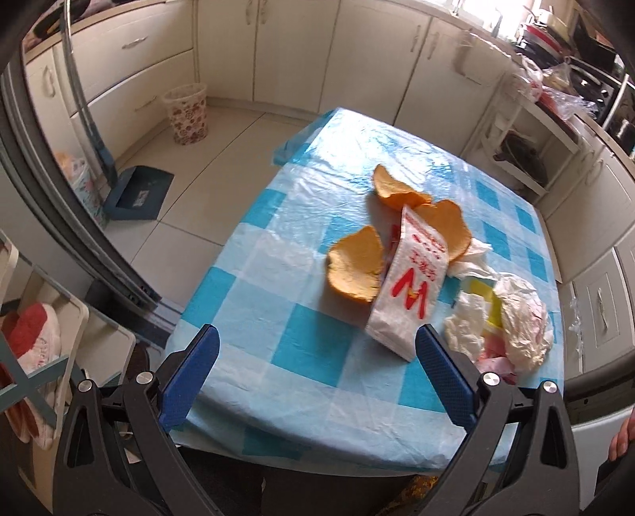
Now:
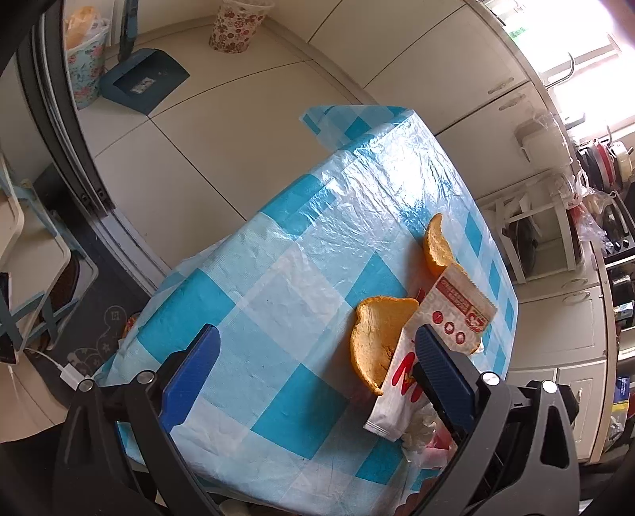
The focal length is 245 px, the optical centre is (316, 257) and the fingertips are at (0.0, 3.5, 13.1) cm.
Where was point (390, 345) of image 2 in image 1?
[374, 270]
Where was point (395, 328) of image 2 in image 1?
[370, 256]
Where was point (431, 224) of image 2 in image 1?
[377, 175]
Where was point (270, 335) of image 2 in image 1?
[265, 288]
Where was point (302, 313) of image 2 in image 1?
[285, 269]
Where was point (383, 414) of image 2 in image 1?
[385, 322]
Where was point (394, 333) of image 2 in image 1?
[372, 260]
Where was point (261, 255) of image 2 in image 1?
[244, 244]
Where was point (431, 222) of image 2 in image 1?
[376, 174]
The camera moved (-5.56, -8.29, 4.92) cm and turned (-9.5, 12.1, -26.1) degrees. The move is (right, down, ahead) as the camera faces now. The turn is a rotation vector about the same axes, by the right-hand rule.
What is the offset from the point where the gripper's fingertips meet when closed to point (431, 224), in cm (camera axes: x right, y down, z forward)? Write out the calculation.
Same point in image 1: (377, 175)
Lens distortion: small
Without the rotation = (377, 175) rotated by (9.5, -12.1, 26.1) degrees = (367, 158)
Parallax in y = 158 − 224 = -66 px
Pixels from centre = 158 − 257 = -99 px
Depth = (focal length × move down − pixels from centre × move ahead) / parallax = (245 × (-8.29) − (-99) × 4.92) / (-66) = (-2031.05 − (-487.08)) / (-66) = -1543.97 / (-66) = 23.4 cm
Right of the camera ≈ 12.2 cm
Down from the camera ≈ -3.5 cm
From the fingertips = (right, down, depth) − fingertips = (12.2, -3.5, 23.4) − (0.0, 3.5, 13.1) = (12.2, -7.0, 10.3) cm
Between the fingers? no
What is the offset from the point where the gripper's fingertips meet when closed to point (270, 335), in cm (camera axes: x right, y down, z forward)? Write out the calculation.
Same point in image 1: (265, 288)
Lens distortion: small
Without the rotation = (265, 288) rotated by (9.5, -12.1, 26.1) degrees = (209, 210)
Parallax in y = 210 − 335 = -125 px
Pixels from centre = 210 − 257 = -47 px
Depth = (focal length × move down − pixels from centre × move ahead) / parallax = (245 × (-8.29) − (-47) × 4.92) / (-125) = (-2031.05 − (-231.24)) / (-125) = -1799.81 / (-125) = 14.4 cm
Right of the camera ≈ -2.8 cm
Down from the camera ≈ 4.8 cm
From the fingertips = (right, down, depth) − fingertips = (-2.8, 4.8, 14.4) − (0.0, 3.5, 13.1) = (-2.8, 1.3, 1.3) cm
Between the fingers? maybe
